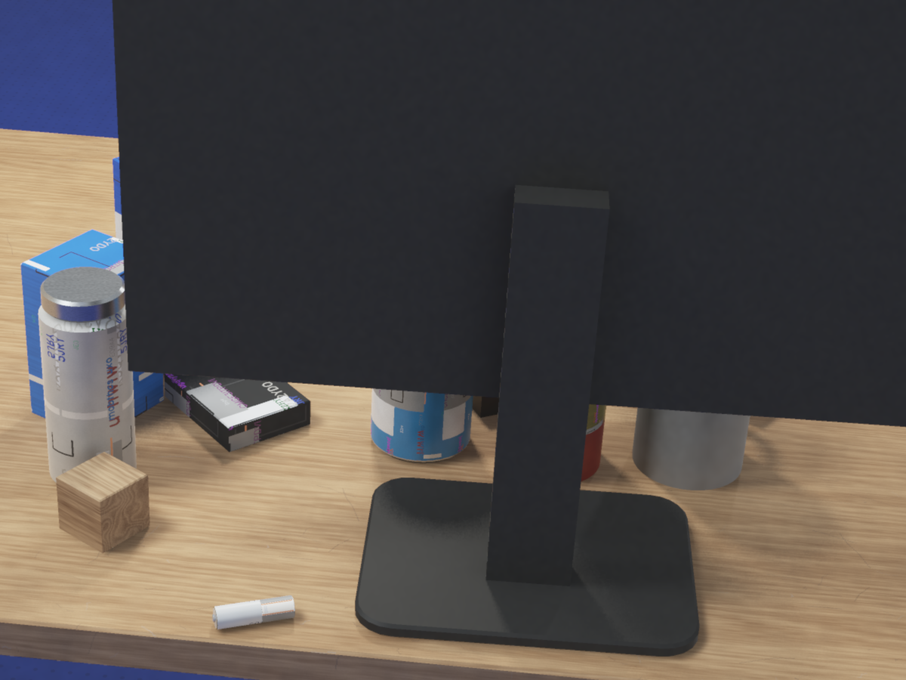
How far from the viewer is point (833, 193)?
1.035m

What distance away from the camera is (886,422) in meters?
1.108

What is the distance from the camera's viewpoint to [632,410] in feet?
4.482

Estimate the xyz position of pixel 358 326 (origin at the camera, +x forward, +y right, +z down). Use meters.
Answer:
(1.095, -0.059, -0.008)

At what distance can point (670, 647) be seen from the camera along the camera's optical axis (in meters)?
1.102

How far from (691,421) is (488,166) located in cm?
30.0

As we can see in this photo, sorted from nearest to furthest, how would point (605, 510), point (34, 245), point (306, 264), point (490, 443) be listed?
point (306, 264)
point (605, 510)
point (490, 443)
point (34, 245)

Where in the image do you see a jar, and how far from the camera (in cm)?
(85,368), 117.4 cm

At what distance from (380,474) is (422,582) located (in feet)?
0.469

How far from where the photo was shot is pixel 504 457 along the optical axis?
110.4cm

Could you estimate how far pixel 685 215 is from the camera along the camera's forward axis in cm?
104.7

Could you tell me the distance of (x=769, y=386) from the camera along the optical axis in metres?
1.100

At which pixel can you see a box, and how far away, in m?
(238,407), 1.298 m

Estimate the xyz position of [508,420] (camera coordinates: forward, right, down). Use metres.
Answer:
(1.091, 0.034, 0.050)

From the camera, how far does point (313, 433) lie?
131.4 centimetres

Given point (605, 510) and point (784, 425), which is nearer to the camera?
point (605, 510)

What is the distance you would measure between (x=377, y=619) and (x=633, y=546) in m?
0.192

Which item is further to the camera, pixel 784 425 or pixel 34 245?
pixel 34 245

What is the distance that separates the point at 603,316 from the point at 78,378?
0.357 metres
